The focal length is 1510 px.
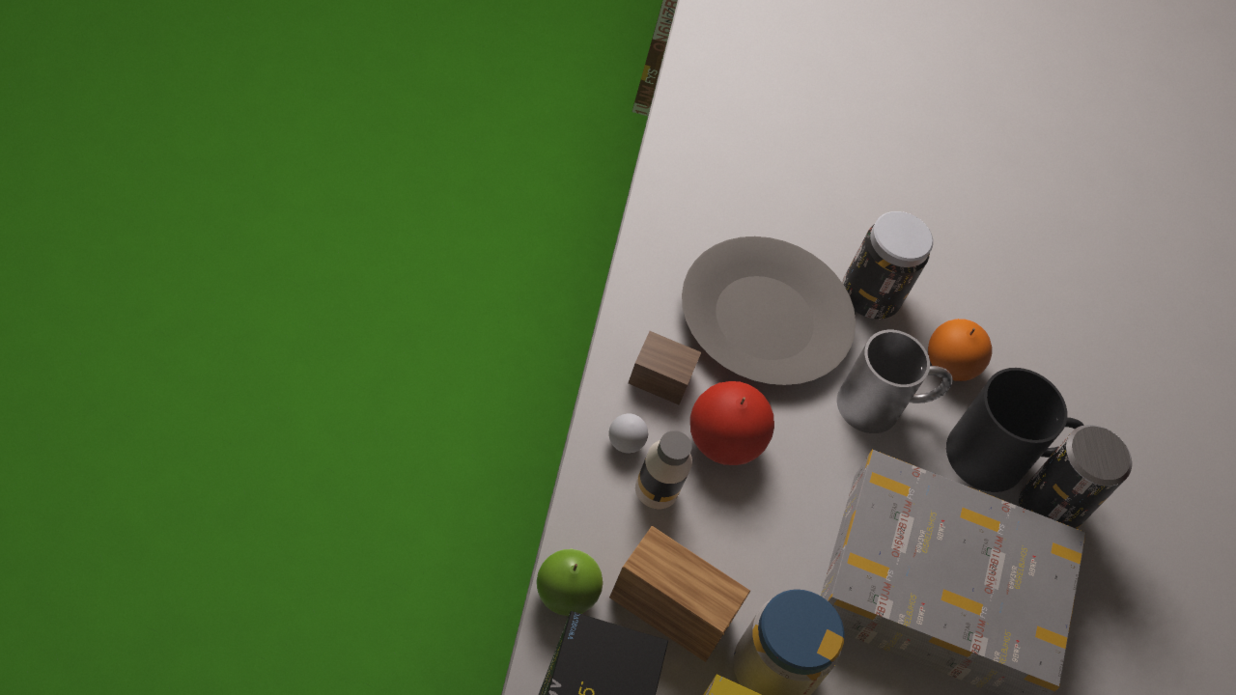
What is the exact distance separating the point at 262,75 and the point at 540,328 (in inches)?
29.75

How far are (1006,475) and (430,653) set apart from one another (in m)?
1.120

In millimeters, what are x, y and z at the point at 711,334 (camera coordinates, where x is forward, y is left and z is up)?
(1562, -96, 13)

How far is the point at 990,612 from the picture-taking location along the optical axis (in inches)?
54.74

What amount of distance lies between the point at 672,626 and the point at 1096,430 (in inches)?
17.76

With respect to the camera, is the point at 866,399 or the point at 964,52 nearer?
the point at 866,399

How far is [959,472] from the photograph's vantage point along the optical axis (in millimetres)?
1532

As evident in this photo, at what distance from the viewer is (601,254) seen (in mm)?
2802

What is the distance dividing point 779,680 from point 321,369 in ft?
4.705

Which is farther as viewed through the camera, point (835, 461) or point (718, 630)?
point (835, 461)

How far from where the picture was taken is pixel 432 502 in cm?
246.6

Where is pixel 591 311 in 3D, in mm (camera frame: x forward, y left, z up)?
(2729, 48, 65)

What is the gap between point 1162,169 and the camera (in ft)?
6.001

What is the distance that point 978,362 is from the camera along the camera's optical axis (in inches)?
61.34

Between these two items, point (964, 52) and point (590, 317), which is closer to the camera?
point (964, 52)

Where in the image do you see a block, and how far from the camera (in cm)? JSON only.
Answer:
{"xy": [663, 368], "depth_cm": 149.5}

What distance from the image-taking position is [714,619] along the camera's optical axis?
1325mm

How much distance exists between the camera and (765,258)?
1628mm

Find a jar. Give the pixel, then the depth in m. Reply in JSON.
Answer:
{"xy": [887, 264], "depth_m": 1.547}
